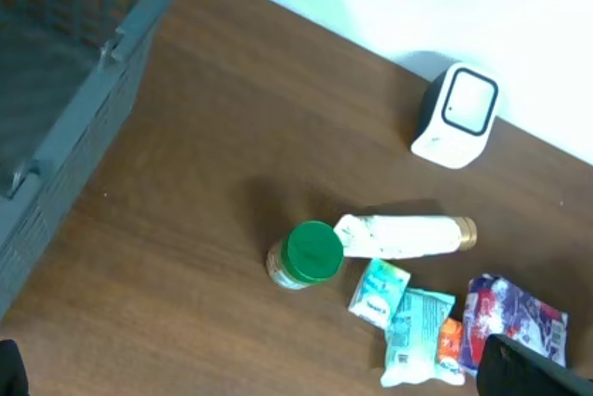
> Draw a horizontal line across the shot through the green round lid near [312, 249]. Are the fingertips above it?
No.
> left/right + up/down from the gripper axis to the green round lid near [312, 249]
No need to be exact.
To line the gripper up with the green round lid near [312, 249] in its own frame, it should move 6 centimeters to the right and 20 centimeters down.
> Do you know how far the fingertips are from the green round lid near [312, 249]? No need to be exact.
The straight-line distance between the gripper tips and the green round lid near [312, 249] is 41 centimeters.
